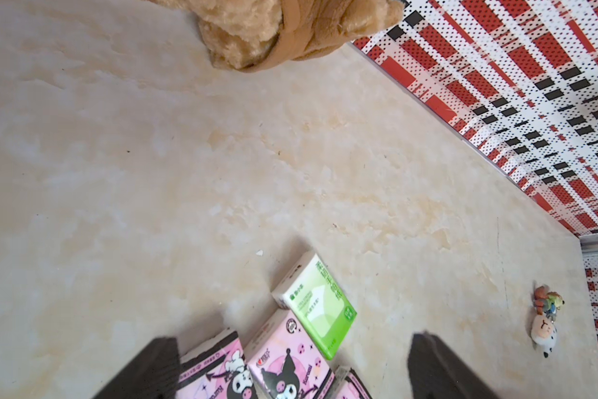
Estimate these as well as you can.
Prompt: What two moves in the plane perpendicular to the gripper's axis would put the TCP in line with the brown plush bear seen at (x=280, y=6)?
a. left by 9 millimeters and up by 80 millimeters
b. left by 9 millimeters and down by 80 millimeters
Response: a

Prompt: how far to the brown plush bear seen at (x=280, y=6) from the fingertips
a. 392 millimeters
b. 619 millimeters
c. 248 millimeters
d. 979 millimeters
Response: c

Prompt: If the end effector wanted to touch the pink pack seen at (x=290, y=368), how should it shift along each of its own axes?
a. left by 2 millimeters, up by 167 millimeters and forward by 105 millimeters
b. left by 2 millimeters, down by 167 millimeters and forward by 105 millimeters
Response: b

